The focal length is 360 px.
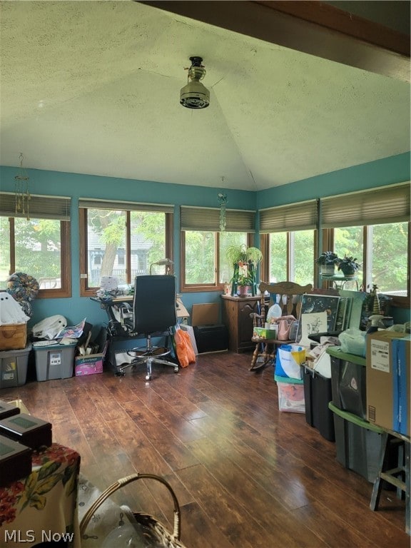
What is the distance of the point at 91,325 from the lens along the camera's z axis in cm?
458

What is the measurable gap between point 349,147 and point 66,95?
2.78 meters

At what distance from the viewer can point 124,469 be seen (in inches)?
88.8

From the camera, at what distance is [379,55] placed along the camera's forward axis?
150 cm

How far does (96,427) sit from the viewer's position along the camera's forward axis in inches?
112

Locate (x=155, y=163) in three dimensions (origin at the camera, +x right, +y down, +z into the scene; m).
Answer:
(-0.65, -1.43, 4.70)

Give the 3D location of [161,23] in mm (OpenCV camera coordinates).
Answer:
(-288, -1648, 2383)

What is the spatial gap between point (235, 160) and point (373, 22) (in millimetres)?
3580

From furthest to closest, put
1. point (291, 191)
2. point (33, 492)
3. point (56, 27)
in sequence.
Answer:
point (291, 191), point (56, 27), point (33, 492)

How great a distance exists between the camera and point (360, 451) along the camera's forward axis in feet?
7.14

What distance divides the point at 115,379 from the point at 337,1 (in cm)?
381

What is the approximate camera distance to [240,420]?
2961mm

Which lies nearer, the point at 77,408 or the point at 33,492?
the point at 33,492

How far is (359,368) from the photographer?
6.92ft

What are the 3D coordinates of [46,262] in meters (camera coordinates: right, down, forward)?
(-1.96, -0.14, 4.45)

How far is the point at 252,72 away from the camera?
3.12 meters

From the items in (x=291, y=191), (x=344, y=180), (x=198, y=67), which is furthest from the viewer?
(x=291, y=191)

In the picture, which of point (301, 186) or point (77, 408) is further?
point (301, 186)

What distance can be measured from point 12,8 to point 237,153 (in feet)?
11.3

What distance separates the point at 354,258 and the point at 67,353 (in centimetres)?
332

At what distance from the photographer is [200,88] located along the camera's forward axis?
2.85 m

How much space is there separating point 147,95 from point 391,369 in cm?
317

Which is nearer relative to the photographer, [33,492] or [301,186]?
[33,492]
